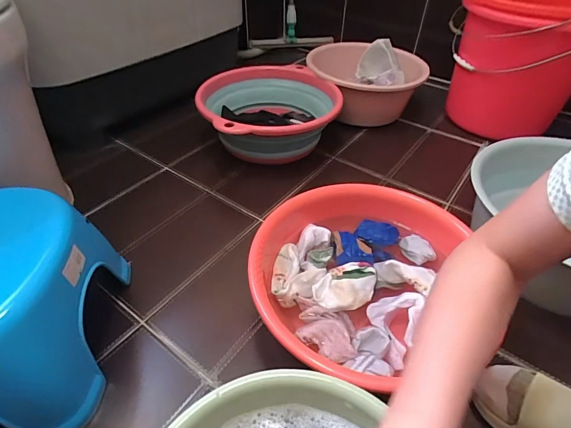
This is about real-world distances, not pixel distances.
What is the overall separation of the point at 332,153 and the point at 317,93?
0.183 m

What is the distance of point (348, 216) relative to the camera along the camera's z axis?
67.1 centimetres

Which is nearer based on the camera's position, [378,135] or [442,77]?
[378,135]

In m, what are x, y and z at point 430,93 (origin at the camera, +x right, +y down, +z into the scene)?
(0.484, -0.402, 1.192)

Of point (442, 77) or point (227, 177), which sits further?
point (442, 77)

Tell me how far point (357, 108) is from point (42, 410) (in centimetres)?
88.0

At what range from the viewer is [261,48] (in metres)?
1.409

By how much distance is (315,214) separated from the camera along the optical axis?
0.660 m

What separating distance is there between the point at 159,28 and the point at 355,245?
952mm

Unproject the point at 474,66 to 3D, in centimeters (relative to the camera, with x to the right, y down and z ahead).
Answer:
(47.4, -37.1, 89.8)

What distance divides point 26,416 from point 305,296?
37.5cm

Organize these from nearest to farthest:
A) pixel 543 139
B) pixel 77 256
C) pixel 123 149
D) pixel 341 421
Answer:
pixel 341 421 → pixel 77 256 → pixel 543 139 → pixel 123 149

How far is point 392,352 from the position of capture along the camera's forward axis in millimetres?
487

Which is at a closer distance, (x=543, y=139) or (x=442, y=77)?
(x=543, y=139)

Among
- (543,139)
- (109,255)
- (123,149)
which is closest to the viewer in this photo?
(109,255)

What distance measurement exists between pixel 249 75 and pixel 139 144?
380 mm

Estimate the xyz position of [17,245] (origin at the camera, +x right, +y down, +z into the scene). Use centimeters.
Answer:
(-35.2, 4.2, 46.9)

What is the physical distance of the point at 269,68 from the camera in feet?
3.285

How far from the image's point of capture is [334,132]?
3.280ft

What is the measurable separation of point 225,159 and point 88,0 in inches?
25.90

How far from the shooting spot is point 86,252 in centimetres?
52.2

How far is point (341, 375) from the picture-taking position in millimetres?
405

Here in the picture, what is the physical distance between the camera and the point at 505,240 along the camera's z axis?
0.302 m
